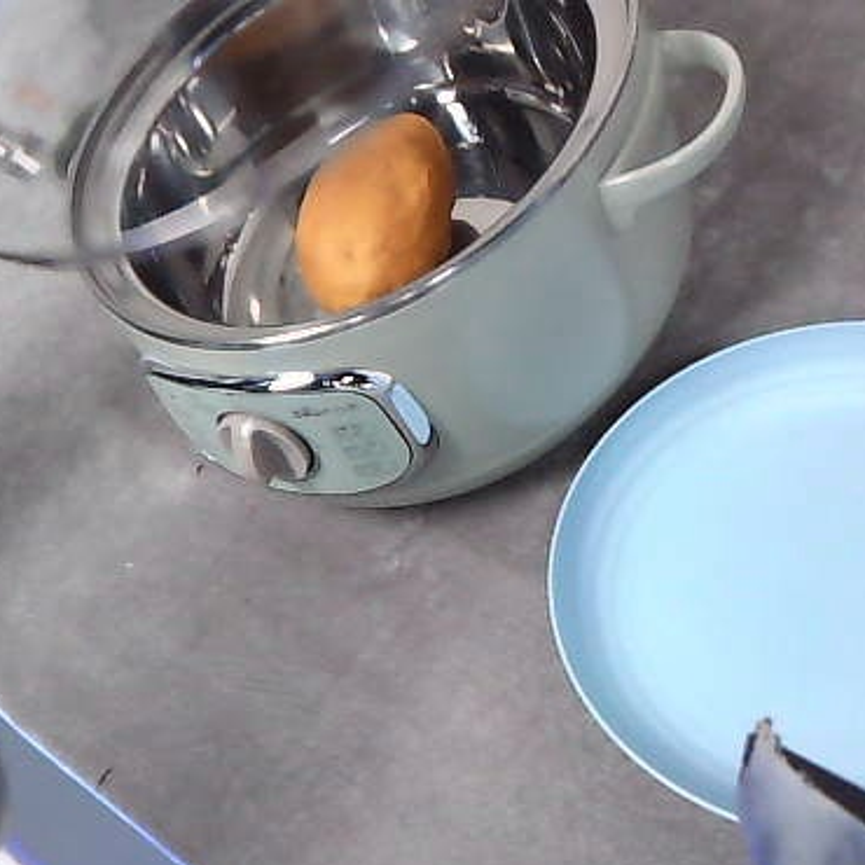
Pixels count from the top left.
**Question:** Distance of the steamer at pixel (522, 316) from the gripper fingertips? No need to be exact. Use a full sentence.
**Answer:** The straight-line distance between the gripper tips and the steamer at pixel (522, 316) is 0.27 m.

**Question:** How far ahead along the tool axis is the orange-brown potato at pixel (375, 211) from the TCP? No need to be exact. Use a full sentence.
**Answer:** Only counting the approach direction, the orange-brown potato at pixel (375, 211) is forward of the fingertip plane by 0.33 m.

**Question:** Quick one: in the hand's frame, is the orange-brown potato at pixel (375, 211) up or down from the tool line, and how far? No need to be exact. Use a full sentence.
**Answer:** In the end effector's frame, the vertical correction needed to align with the orange-brown potato at pixel (375, 211) is 0.05 m up.

